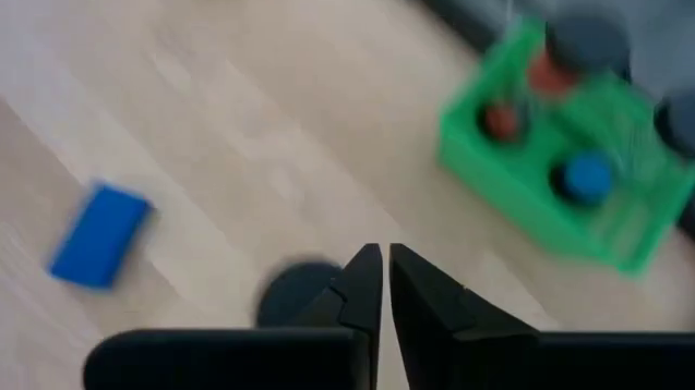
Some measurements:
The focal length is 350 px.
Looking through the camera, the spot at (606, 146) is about 27.0 centimeters away.
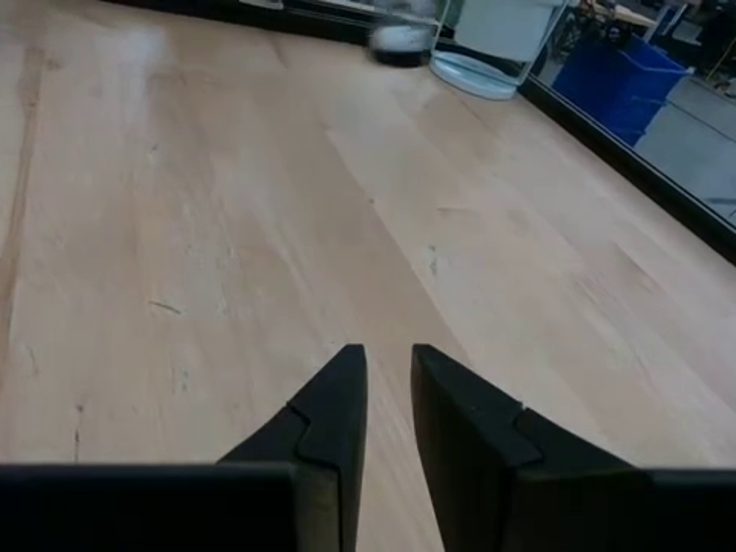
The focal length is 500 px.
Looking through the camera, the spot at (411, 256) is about 28.9 centimeters away.
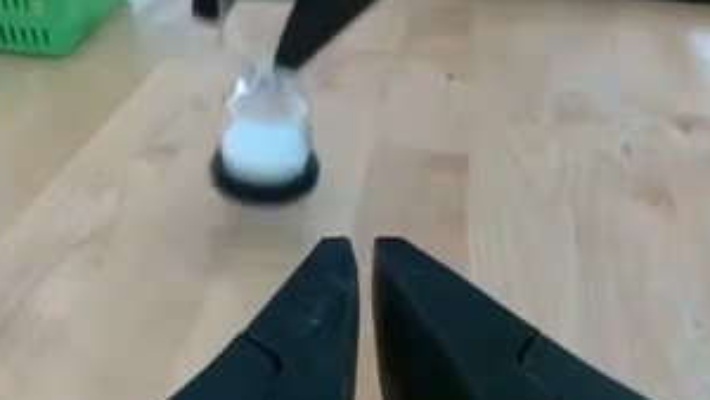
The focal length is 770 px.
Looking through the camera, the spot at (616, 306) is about 30.3 centimeters away.
